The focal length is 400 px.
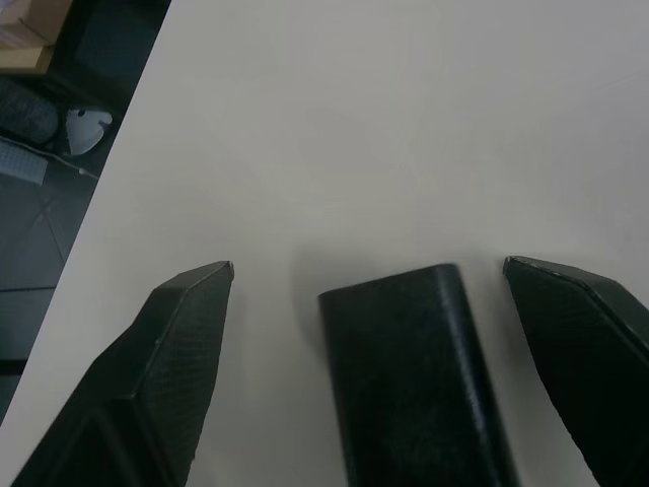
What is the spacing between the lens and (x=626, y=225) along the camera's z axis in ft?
0.321

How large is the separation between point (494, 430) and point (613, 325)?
29 mm

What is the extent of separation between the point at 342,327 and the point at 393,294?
0.014 metres

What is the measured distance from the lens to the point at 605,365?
0.064 m

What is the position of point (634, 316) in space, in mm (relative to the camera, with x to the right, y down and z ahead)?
(50, 11, 64)

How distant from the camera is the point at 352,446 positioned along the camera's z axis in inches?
3.12

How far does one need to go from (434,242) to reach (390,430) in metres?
0.051

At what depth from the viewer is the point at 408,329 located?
0.083 meters

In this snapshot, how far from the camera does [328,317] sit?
9.3cm

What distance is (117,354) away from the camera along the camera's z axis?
0.061 m

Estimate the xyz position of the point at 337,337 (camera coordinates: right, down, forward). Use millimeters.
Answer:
(3, 21, 90)

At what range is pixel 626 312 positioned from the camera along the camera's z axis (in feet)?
0.210

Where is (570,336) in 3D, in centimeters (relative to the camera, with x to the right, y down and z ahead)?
(4.6, 1.7, 7.3)

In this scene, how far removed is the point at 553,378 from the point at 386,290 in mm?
37

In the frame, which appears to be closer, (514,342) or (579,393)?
(579,393)

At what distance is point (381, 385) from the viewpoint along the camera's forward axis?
8.1cm

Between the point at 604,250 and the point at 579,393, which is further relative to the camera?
the point at 604,250

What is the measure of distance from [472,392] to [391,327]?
20mm

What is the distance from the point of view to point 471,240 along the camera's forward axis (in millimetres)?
106

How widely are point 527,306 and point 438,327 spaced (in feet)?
0.077
